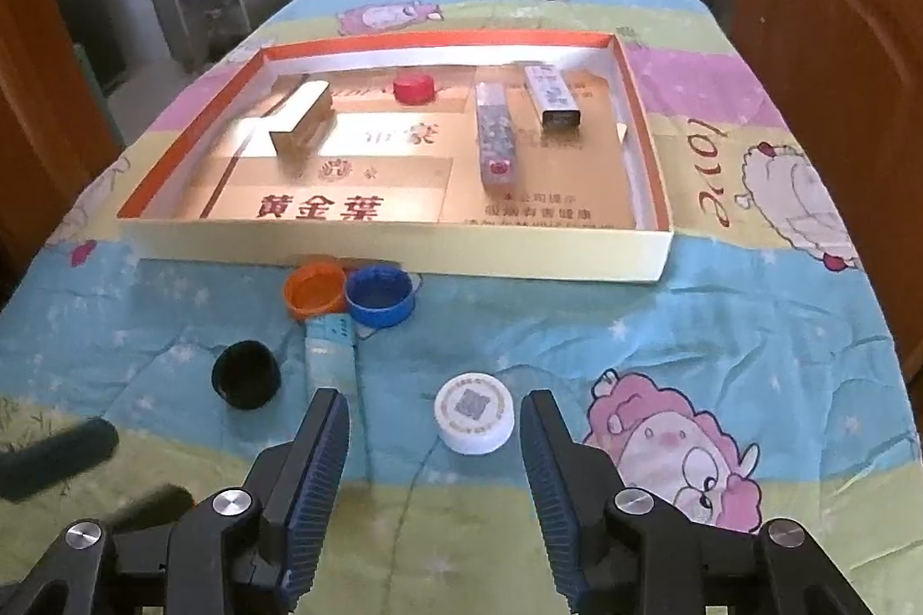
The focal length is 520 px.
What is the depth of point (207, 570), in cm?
6.0
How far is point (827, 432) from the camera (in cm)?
16.5
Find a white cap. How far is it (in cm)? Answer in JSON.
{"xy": [475, 411], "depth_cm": 18.4}
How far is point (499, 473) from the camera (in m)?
0.178
